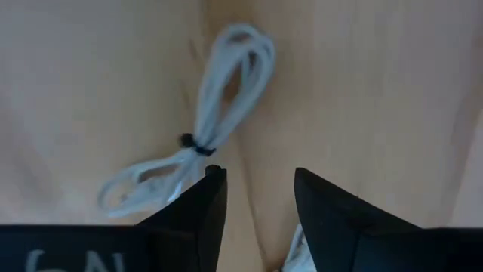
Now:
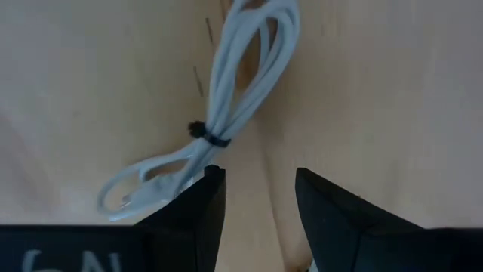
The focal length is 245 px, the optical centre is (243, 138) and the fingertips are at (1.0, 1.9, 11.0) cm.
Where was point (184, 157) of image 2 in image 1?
[174, 162]
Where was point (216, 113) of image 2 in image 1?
[204, 128]
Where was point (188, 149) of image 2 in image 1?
[178, 155]
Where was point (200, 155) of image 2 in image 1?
[189, 161]
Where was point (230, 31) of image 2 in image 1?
[216, 63]
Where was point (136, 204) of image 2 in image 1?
[132, 203]
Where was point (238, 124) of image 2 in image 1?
[222, 136]
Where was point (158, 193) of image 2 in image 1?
[152, 193]
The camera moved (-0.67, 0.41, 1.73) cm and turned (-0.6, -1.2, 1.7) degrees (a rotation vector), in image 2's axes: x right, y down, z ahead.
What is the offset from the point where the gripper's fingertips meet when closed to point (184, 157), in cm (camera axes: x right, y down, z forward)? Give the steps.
Same point in image 1: (174, 162)
Lens distortion: small
Corrected for the turn = (174, 162) rotated by (0.6, 1.2, -1.7) degrees = (180, 161)
Shift in x = 180 − 184 = -4 px, too small to triangulate
Estimated depth ≈ 12.0 cm
Right of the camera = (x − centre x) × depth / focal length = (184 − 243) × 12.0 / 245 = -2.9 cm
Down from the camera = (y − centre y) × depth / focal length = (157 − 138) × 12.0 / 245 = 0.9 cm
From the fingertips = (right, down, depth) − fingertips = (-2.9, 0.9, 12.0) − (1.0, 1.9, 11.0) = (-3.9, -1.0, 1.0) cm
Between the fingers? maybe
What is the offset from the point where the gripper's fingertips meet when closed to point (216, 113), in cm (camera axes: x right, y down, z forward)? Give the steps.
Same point in image 1: (204, 128)
Lens distortion: small, but the point shifts too little to triangulate reliably
Estimated depth ≈ 10.1 cm
Right of the camera = (x − centre x) × depth / focal length = (216 − 243) × 10.1 / 245 = -1.1 cm
Down from the camera = (y − centre y) × depth / focal length = (113 − 138) × 10.1 / 245 = -1.0 cm
From the fingertips = (right, down, depth) − fingertips = (-1.1, -1.0, 10.1) − (1.0, 1.9, 11.0) = (-2.1, -2.9, -0.9) cm
Between the fingers? no
